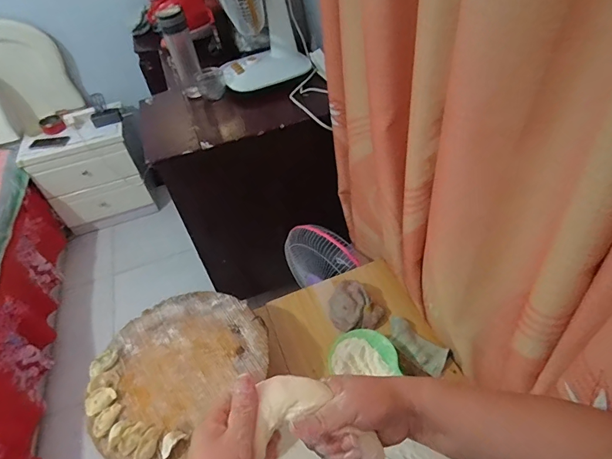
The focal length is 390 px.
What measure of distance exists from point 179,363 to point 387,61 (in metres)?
0.696

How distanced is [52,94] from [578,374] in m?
2.390

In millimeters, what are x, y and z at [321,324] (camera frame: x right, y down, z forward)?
(41, 246, 1013)

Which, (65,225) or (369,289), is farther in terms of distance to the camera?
(65,225)

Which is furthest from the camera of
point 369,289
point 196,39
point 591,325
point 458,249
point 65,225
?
point 65,225

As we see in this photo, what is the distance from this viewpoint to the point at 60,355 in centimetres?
157.8

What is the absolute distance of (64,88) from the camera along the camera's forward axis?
2.008 m

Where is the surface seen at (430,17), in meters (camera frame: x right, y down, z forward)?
(0.156, -0.264, 0.480)

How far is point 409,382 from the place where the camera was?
0.353 metres

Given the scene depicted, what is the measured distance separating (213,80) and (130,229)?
115.3 cm

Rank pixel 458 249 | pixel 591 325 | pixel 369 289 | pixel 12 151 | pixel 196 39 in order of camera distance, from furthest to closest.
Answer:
1. pixel 12 151
2. pixel 196 39
3. pixel 369 289
4. pixel 458 249
5. pixel 591 325

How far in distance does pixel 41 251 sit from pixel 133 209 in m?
0.484

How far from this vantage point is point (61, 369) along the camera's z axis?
1.547m

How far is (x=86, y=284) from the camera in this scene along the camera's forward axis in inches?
72.94

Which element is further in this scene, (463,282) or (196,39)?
(196,39)

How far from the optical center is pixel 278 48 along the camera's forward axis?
1.297 metres

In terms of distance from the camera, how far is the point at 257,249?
1.606 metres

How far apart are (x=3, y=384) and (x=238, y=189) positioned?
98.0 centimetres

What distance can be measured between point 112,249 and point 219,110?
1080mm

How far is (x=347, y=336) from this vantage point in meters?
0.885

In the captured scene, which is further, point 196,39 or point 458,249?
point 196,39

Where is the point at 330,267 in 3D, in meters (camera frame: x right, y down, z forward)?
(0.074, 0.114, 1.177)

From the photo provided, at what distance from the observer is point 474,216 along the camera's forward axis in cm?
57.4
